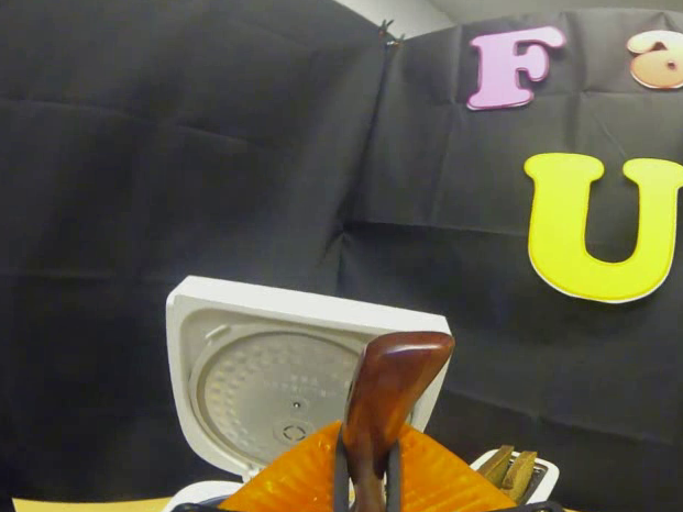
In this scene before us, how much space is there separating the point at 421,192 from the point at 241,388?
29.32 inches

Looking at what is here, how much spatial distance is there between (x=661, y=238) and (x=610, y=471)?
526mm

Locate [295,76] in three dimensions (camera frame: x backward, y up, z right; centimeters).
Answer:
(-87.2, 57.6, -13.7)

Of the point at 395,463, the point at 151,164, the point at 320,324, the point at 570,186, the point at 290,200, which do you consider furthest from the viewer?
the point at 290,200

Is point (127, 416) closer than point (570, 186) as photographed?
No

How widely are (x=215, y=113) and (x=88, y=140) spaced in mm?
316

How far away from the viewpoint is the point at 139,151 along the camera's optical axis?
66.4 cm

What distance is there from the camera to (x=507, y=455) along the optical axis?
0.337 metres

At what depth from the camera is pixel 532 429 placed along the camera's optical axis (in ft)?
1.851

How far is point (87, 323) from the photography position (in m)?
0.636

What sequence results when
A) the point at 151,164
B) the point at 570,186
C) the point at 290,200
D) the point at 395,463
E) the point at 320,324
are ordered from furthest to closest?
the point at 290,200
the point at 151,164
the point at 570,186
the point at 320,324
the point at 395,463

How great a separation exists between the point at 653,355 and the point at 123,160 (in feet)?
3.762

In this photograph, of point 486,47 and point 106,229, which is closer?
point 106,229

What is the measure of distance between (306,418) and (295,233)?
70.3 centimetres

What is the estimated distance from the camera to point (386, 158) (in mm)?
998

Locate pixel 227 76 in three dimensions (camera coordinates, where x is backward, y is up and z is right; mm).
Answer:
(-754, 518, -295)

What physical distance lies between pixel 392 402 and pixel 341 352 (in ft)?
0.517

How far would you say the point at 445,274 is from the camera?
2.567 feet

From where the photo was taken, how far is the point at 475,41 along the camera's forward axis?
0.811 meters

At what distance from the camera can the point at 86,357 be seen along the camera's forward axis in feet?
2.098

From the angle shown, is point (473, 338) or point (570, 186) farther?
point (473, 338)

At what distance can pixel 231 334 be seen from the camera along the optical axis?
24.3 cm

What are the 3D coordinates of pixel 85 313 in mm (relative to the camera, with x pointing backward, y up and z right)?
(-631, -136, -581)
